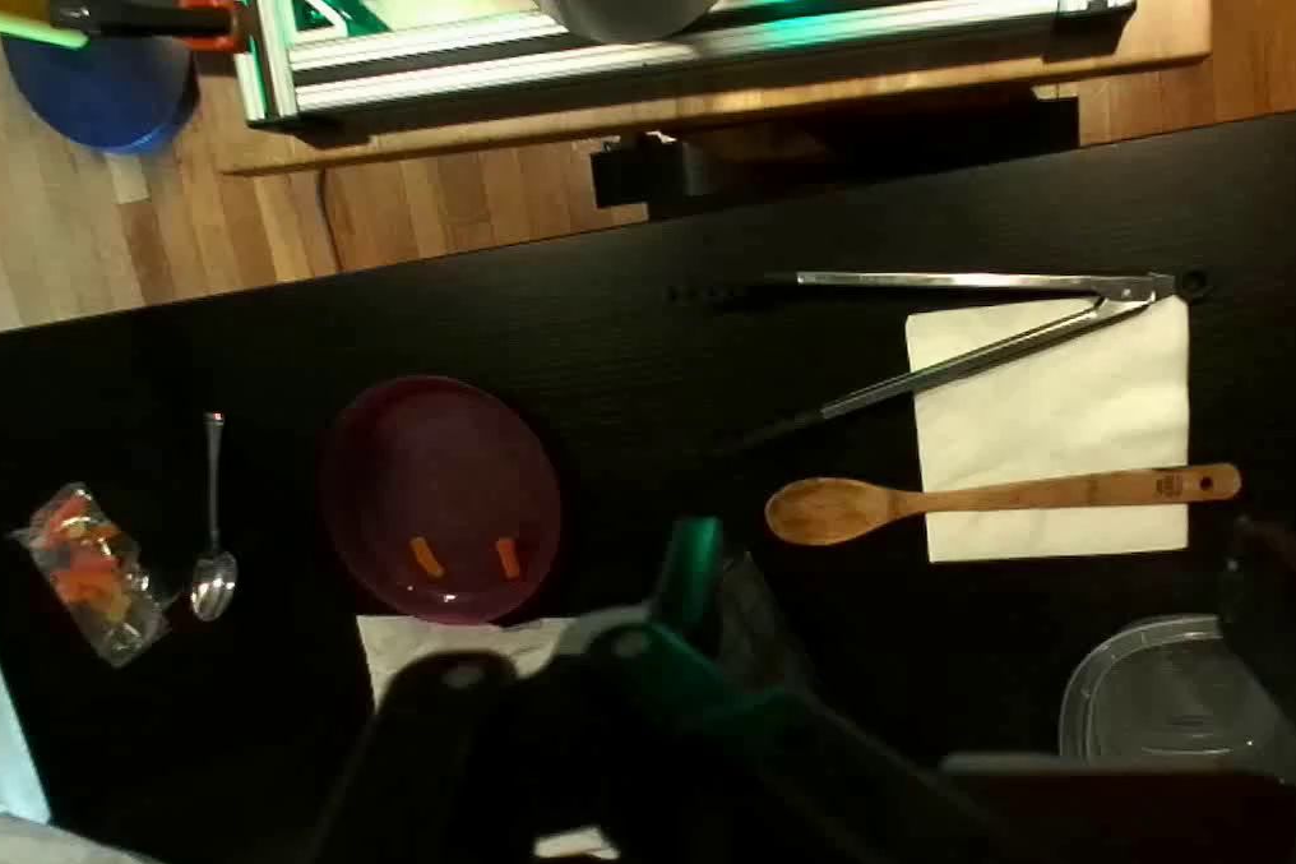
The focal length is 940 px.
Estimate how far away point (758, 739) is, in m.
0.091
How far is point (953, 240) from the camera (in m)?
0.582
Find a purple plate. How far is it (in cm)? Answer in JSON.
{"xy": [440, 448], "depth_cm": 68.1}
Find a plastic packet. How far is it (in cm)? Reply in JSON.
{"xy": [91, 574], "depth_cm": 74.8}
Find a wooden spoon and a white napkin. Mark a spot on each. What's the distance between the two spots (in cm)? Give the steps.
Wooden spoon: pixel (1000, 495), depth: about 61.0 cm
White napkin: pixel (1054, 423), depth: about 59.4 cm
Offset across the image: about 5.6 cm
Depth offset = 61.0 - 59.4 = 1.6 cm
Total distance = sqrt(offset across the image^2 + depth offset^2) = sqrt(5.6^2 + 1.6^2) = 5.8 cm
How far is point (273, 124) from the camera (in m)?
0.560
